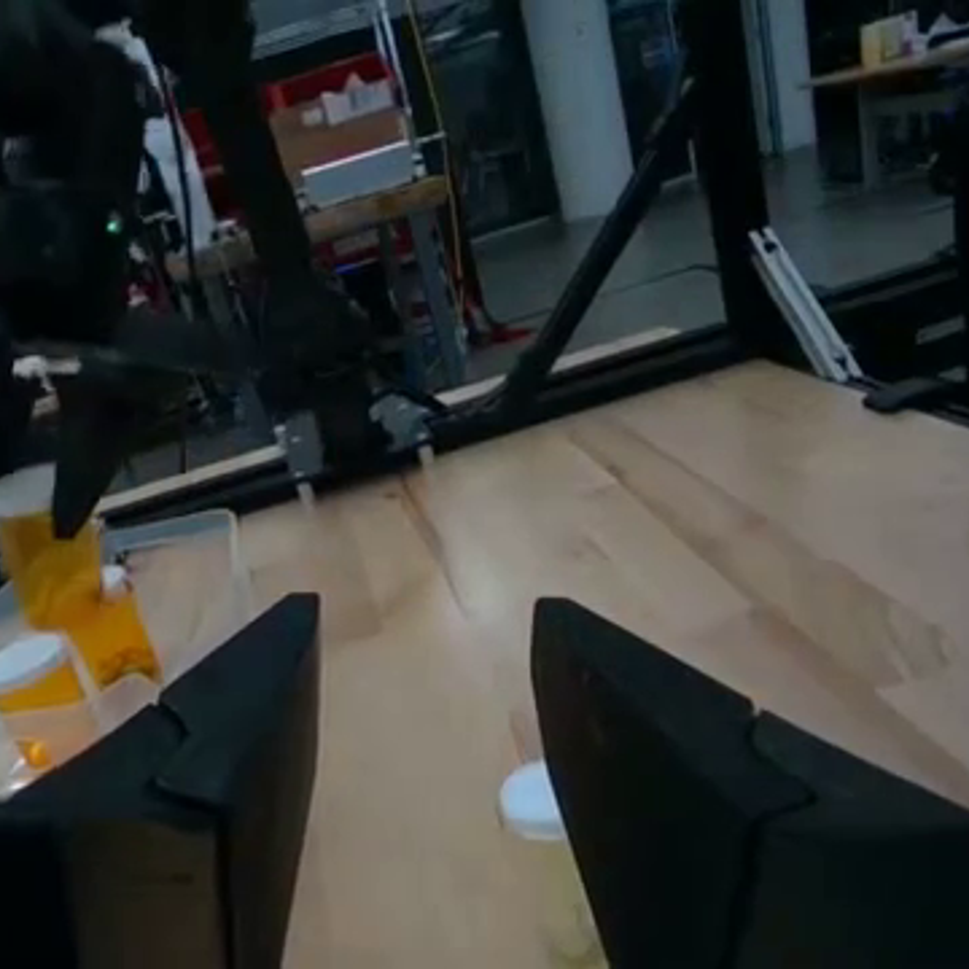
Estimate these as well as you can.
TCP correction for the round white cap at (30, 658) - Left by 0.180 meters; down by 0.173 meters.
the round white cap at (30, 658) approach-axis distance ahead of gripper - 0.287 meters.
